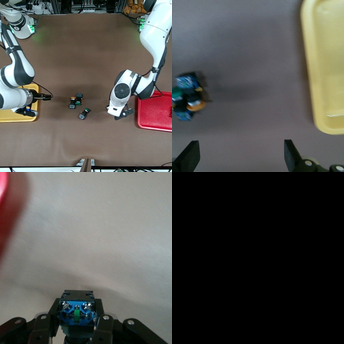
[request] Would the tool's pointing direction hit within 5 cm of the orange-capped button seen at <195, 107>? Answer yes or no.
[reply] no
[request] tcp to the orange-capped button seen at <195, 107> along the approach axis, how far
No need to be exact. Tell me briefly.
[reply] Something like 15 cm.
